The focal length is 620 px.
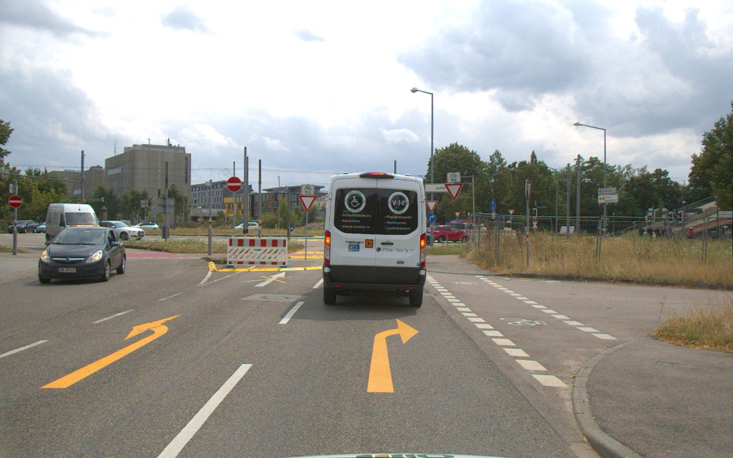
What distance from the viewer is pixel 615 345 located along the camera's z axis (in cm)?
860

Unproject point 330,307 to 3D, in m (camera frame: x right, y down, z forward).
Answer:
(-0.82, 1.52, 12.01)

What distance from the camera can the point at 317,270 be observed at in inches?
867

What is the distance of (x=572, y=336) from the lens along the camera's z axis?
9186mm

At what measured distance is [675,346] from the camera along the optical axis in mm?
8455

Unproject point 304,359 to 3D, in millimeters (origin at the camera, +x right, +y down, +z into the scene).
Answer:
(-788, 1497, 7194)

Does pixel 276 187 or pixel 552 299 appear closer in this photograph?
pixel 552 299

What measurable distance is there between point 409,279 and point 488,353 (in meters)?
3.60

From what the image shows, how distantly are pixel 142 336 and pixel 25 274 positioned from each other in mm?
14000

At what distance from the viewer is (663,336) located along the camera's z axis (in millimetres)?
9272

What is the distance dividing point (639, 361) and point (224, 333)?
5.53m

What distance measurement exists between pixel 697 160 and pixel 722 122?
3.93m

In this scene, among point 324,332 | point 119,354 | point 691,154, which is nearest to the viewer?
point 119,354

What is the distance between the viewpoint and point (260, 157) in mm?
24930

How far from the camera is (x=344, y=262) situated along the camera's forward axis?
1115 cm

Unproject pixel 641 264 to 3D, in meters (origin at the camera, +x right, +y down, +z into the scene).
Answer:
(8.59, 1.19, 19.71)

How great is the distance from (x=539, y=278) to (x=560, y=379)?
14166 millimetres

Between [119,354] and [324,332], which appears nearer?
[119,354]

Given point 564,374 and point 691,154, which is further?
point 691,154

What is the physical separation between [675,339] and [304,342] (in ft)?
17.6

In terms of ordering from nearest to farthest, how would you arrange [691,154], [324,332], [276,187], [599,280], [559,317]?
[324,332], [559,317], [599,280], [276,187], [691,154]

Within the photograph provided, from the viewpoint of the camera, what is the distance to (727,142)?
48330 mm

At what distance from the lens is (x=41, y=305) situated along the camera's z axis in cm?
1203
